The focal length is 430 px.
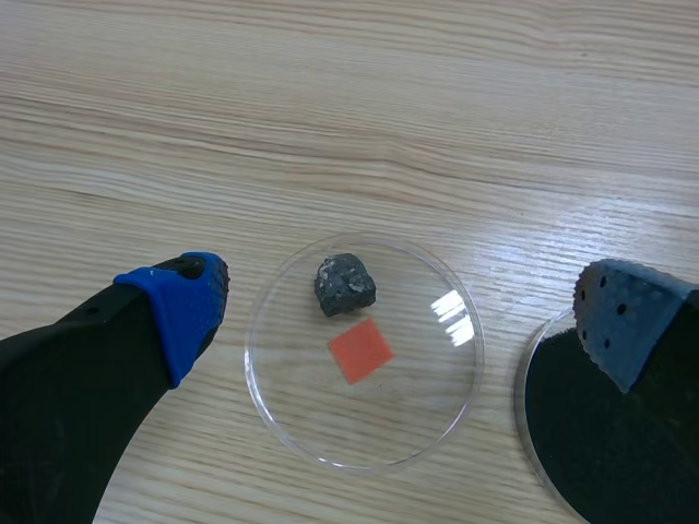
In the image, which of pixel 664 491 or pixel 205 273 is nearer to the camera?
pixel 205 273

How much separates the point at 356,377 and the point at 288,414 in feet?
0.097

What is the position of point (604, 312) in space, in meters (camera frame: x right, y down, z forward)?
(0.057, 0.010, 0.097)

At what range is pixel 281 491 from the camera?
156mm

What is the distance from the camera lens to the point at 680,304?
0.074m

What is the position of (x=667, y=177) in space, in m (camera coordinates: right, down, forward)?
(0.142, -0.042, 0.192)

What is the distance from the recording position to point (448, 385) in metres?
0.166

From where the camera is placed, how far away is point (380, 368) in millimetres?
169

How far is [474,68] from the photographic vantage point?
8.35 inches

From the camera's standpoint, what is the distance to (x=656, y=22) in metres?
0.219

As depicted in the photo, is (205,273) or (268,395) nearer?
(205,273)

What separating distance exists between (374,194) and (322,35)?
9.6 cm

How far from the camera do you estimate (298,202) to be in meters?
0.192

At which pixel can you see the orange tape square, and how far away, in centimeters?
(358,352), 17.1 centimeters

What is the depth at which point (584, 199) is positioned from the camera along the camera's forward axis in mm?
190

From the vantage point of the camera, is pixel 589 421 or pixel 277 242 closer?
pixel 589 421

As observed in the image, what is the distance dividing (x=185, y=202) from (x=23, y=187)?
0.078 meters

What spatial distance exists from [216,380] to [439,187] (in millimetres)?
125
